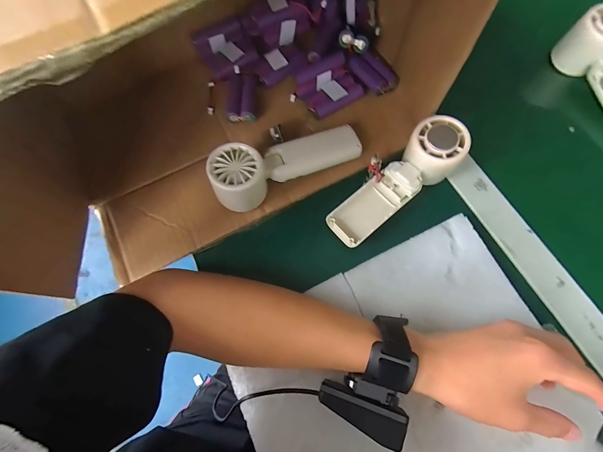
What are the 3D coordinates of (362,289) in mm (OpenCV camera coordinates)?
(62, 63, 286)

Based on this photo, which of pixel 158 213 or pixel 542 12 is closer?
pixel 158 213

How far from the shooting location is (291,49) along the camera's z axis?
376mm

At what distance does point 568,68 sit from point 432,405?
446mm

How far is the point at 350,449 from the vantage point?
0.25 m

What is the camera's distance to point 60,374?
15.5 centimetres

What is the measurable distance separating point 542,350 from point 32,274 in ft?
1.48

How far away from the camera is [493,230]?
1.022ft

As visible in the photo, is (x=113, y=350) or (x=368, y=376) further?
(x=368, y=376)

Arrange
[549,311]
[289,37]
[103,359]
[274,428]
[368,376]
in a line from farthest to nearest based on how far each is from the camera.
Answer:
[289,37], [549,311], [274,428], [368,376], [103,359]

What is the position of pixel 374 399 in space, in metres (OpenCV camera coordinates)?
(0.058, 0.138, 0.226)

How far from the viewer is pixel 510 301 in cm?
27.3

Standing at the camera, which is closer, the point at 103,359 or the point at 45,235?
the point at 103,359

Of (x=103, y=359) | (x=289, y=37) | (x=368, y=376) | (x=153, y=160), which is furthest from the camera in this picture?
(x=153, y=160)

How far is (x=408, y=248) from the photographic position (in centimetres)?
29.4

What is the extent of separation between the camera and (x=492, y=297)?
0.28 m

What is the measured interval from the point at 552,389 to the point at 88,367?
35.2cm

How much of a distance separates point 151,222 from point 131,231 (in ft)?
0.08

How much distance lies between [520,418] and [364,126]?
0.31 metres

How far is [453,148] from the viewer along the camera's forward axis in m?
0.28

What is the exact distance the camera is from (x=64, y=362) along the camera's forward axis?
16.0cm

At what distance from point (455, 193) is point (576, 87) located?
0.24 m

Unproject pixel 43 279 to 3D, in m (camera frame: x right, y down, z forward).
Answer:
(-0.278, 0.058, 0.305)
